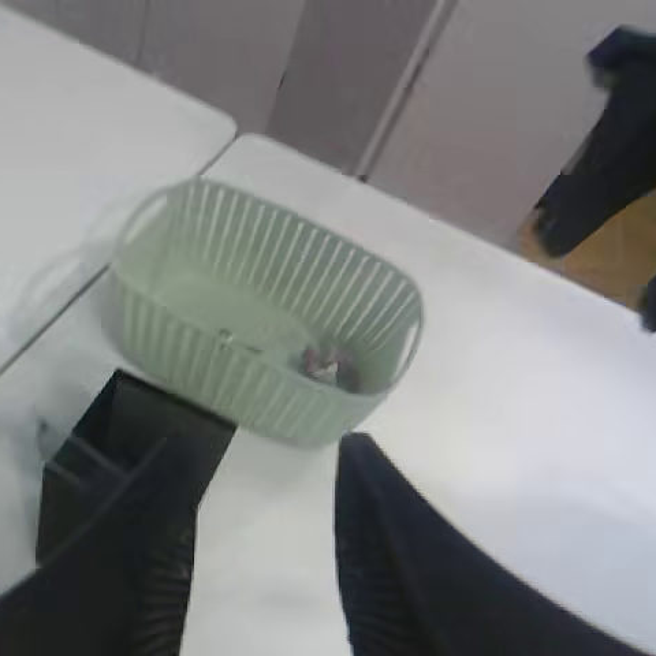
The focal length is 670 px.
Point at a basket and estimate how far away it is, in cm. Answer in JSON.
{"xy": [228, 283], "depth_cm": 57.5}
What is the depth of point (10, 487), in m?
0.41
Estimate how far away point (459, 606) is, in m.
0.07
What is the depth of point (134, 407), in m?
0.37
